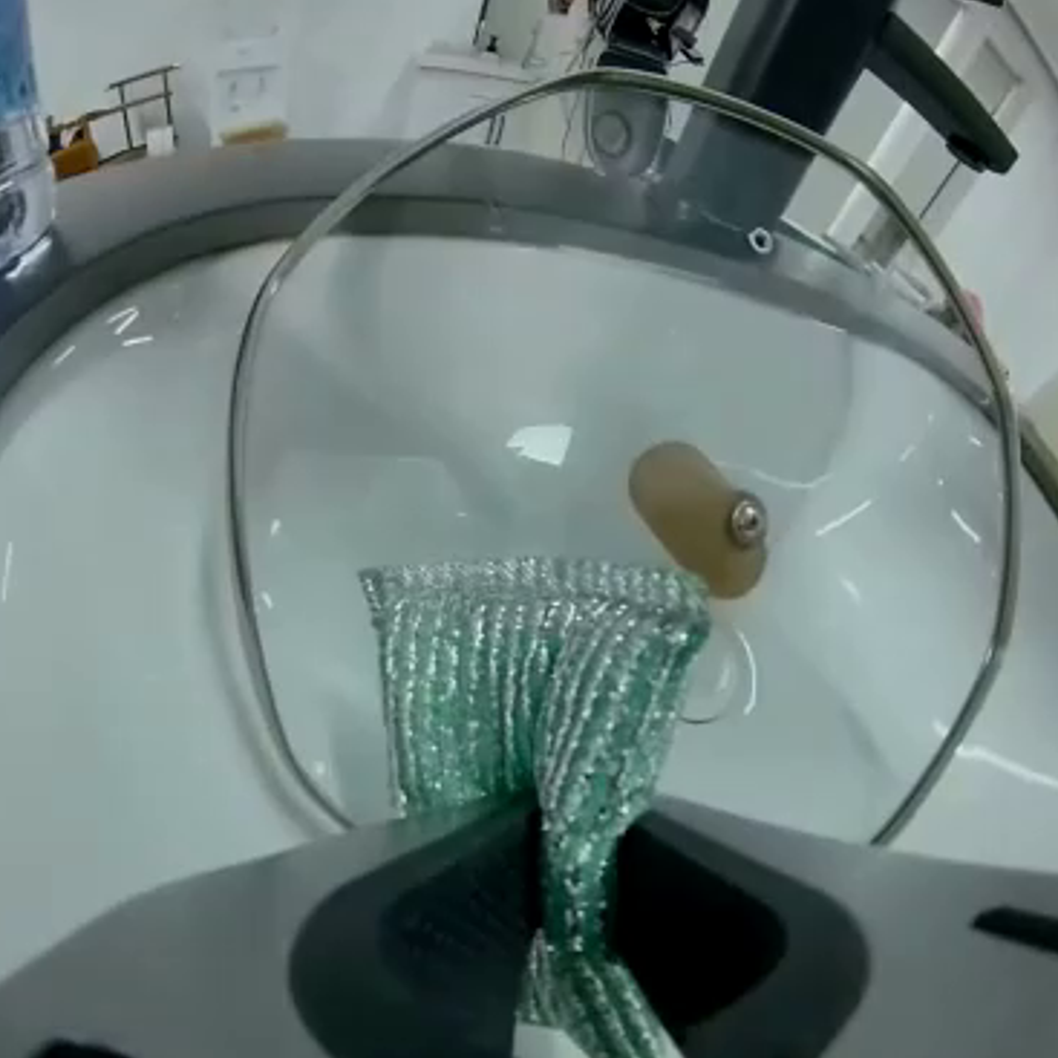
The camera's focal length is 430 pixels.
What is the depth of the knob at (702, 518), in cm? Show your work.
Physical span ≈ 6.7 cm
Endpoints: (636, 458), (762, 572)
Apparent span = √((762 − 636)² + (572 − 458)²) = 170 px
Distance from the camera = focal length × physical span / apparent span = 430 × 6.7 / 170 = 16.9 cm
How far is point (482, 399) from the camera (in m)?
0.142
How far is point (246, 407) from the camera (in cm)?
10.6
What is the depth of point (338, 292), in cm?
10.3
